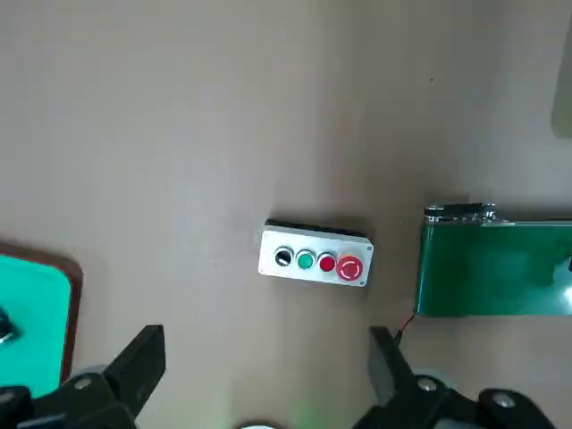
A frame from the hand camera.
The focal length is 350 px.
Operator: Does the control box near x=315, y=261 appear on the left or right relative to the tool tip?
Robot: right
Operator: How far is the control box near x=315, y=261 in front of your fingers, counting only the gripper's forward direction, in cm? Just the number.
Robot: 36.2
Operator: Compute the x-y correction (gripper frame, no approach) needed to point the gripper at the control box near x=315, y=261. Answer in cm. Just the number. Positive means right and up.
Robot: [4.3, -5.8]
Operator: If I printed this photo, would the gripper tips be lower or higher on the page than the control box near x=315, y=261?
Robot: lower
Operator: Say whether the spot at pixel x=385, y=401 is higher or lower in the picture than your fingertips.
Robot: lower
